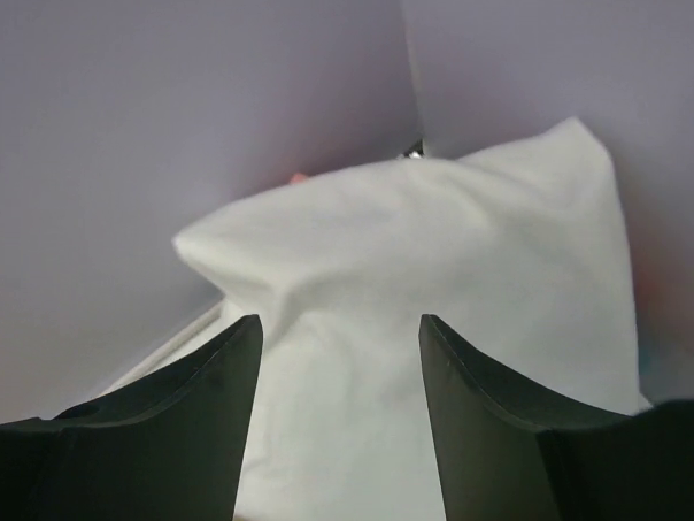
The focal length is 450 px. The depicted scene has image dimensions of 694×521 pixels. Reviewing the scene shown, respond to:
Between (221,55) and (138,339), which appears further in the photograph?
(138,339)

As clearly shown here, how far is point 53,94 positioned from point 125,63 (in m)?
0.035

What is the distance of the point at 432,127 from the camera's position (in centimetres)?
37.6

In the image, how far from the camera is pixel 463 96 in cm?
29.9

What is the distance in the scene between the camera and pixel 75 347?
13.98 inches

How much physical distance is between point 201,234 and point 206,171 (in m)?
0.041

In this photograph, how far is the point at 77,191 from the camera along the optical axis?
0.825 feet

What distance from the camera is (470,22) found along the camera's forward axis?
0.241 m

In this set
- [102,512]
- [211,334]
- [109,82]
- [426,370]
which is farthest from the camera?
[211,334]

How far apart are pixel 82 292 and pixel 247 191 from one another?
13.4 cm

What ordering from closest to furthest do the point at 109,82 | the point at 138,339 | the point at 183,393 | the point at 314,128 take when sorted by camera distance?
the point at 183,393, the point at 109,82, the point at 314,128, the point at 138,339

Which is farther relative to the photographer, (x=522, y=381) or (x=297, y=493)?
(x=297, y=493)

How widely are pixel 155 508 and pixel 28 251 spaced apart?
0.246m

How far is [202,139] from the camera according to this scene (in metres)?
0.277

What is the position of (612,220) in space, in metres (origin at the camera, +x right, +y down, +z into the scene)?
(0.135, -0.020, 0.224)

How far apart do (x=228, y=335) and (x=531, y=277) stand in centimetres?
17.3

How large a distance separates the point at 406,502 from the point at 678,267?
0.189 meters

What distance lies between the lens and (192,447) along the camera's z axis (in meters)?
0.089

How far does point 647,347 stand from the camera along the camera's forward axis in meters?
0.294

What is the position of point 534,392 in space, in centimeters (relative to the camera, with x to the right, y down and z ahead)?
(3.5, 2.5, 8.2)

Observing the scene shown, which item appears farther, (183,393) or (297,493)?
(297,493)

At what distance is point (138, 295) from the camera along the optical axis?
13.92 inches

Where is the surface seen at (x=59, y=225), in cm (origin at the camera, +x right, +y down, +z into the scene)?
(-16.6, -2.0, 26.1)
